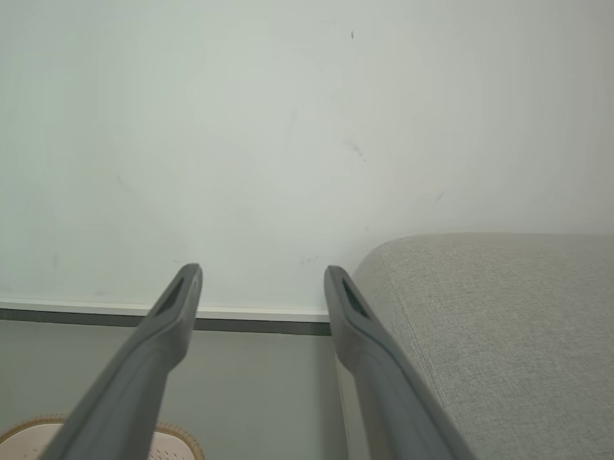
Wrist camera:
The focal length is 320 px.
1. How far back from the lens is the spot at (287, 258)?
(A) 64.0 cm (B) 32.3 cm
(A)
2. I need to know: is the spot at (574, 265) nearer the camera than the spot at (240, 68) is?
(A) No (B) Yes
(B)
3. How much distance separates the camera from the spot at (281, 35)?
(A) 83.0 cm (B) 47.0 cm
(B)
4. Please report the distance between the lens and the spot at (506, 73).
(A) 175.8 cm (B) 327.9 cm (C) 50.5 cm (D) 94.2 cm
(C)
